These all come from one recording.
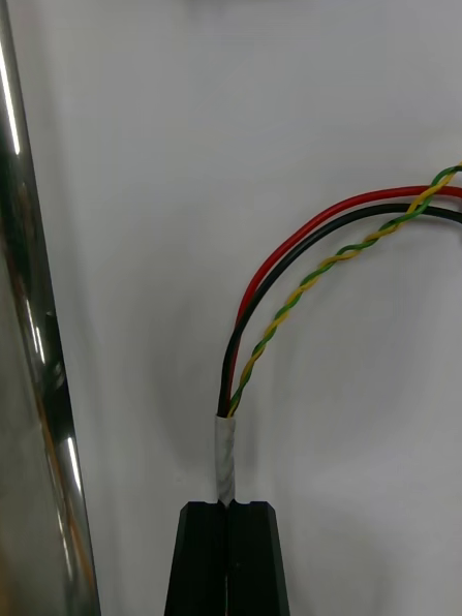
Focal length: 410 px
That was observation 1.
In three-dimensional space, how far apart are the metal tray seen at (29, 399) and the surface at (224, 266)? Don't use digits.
six centimetres
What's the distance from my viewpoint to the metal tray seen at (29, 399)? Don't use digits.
ten centimetres
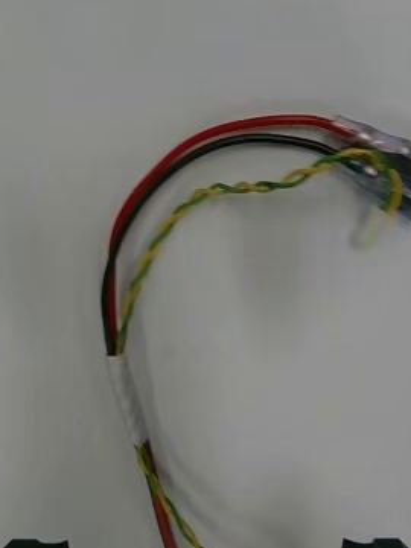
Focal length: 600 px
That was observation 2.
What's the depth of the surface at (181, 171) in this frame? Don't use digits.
thirteen centimetres
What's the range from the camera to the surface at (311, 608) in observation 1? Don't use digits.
twelve centimetres
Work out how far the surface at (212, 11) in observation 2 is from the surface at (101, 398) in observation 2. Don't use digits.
nine centimetres
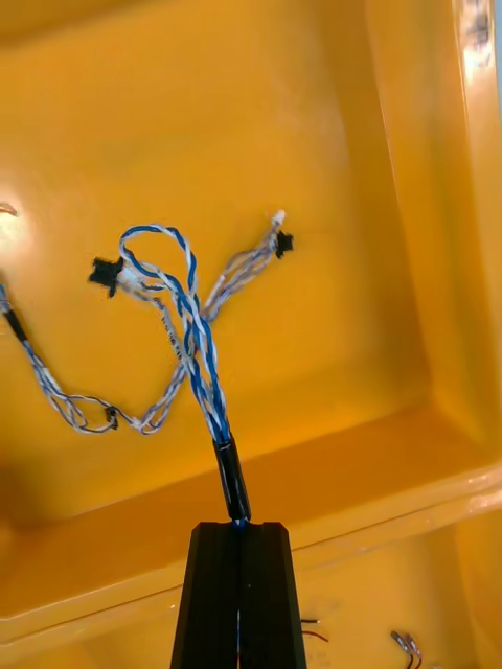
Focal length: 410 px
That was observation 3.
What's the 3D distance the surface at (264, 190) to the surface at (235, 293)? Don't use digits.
six centimetres
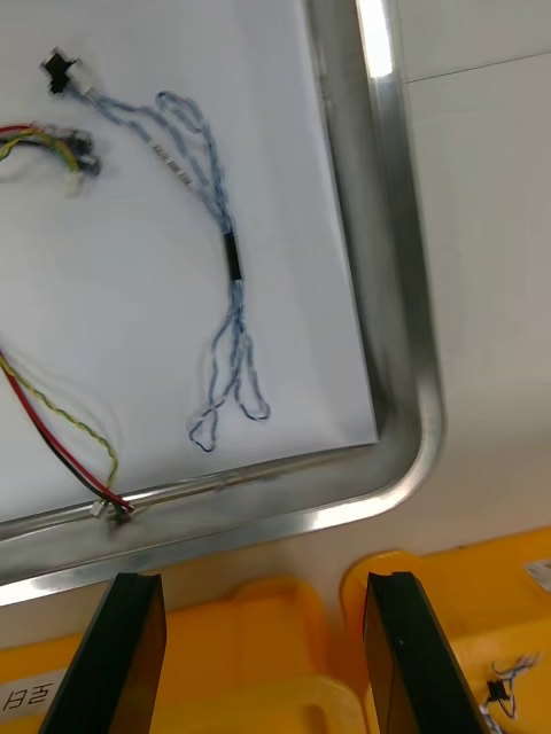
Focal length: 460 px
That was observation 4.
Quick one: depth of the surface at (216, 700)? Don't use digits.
seventeen centimetres
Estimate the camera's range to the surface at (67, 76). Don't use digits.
seventeen centimetres
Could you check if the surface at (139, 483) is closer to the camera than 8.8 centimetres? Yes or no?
no
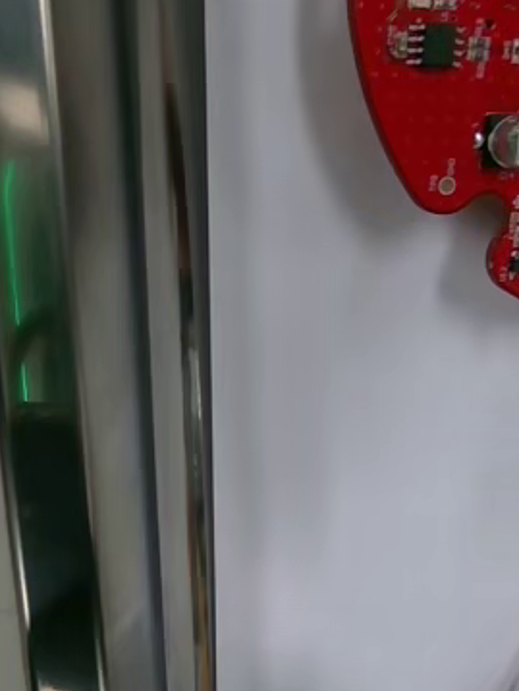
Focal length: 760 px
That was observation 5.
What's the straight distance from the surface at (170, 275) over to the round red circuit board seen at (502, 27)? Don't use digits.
five centimetres
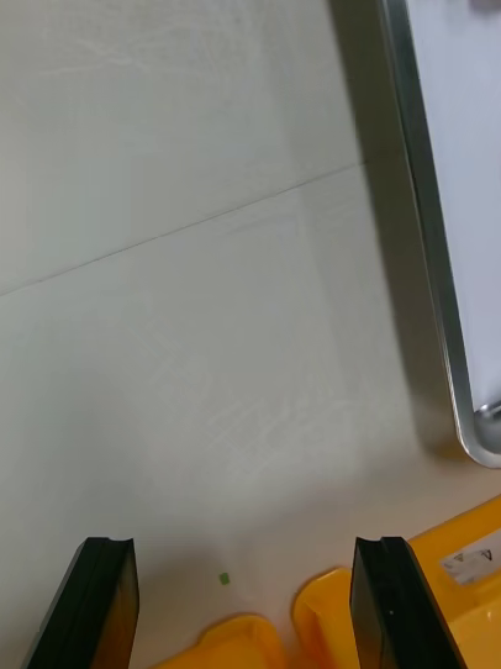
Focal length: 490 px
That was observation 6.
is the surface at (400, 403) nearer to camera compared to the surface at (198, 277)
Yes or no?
no
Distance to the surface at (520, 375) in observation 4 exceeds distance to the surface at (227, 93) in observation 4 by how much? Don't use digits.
five centimetres
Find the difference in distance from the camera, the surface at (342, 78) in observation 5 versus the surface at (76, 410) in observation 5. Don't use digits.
two centimetres
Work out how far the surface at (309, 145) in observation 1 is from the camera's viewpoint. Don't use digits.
nine centimetres
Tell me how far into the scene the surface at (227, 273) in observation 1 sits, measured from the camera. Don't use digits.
ten centimetres
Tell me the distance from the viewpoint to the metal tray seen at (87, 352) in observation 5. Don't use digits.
nine centimetres
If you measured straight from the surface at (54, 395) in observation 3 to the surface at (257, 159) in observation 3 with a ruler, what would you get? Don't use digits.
eighteen centimetres
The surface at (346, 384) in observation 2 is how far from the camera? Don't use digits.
fourteen centimetres
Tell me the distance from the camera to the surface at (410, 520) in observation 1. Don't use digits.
eleven centimetres
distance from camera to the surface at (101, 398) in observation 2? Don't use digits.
fourteen centimetres
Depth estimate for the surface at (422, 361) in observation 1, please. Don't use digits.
ten centimetres
